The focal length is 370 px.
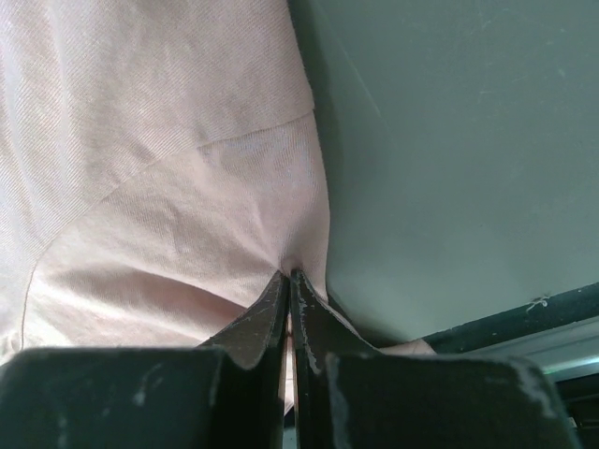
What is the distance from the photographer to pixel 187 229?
0.468ft

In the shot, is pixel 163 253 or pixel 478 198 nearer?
pixel 478 198

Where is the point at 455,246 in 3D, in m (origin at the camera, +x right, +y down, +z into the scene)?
(0.058, 0.007, 0.136)

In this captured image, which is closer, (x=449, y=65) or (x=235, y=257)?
(x=449, y=65)

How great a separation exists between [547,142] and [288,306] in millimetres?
93

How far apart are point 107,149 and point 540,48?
13.5 cm

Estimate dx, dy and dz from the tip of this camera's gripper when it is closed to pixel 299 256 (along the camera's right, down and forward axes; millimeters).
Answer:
(4, -9, -9)

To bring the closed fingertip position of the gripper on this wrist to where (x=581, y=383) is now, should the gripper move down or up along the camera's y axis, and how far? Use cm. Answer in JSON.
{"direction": "down", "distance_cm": 4.9}

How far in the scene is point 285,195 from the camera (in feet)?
0.413

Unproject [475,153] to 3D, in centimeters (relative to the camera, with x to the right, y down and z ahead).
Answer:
(5.6, -2.4, 11.7)

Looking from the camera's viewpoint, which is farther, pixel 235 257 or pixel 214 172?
pixel 235 257

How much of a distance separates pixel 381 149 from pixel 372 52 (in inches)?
1.17

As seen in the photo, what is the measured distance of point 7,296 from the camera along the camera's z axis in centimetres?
17.6

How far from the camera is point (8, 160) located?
13.2cm

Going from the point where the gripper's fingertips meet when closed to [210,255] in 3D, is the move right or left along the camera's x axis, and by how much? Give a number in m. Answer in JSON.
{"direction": "left", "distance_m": 0.032}

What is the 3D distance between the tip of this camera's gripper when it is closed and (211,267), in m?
0.032

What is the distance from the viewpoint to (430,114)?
0.112m

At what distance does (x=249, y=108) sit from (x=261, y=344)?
7.1 centimetres

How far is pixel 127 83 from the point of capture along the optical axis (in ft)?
0.371

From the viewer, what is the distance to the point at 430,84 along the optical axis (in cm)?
10.7

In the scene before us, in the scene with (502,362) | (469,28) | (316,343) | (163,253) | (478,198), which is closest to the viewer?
(502,362)

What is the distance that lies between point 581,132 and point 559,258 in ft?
0.157

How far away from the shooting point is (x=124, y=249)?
0.489ft

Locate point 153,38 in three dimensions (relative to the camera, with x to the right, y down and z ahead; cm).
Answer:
(-4.3, -5.5, 10.6)

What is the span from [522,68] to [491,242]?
0.196 feet

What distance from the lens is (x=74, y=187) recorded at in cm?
13.3

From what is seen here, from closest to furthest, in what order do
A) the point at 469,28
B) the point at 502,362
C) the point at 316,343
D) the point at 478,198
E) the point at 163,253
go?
1. the point at 502,362
2. the point at 316,343
3. the point at 469,28
4. the point at 478,198
5. the point at 163,253
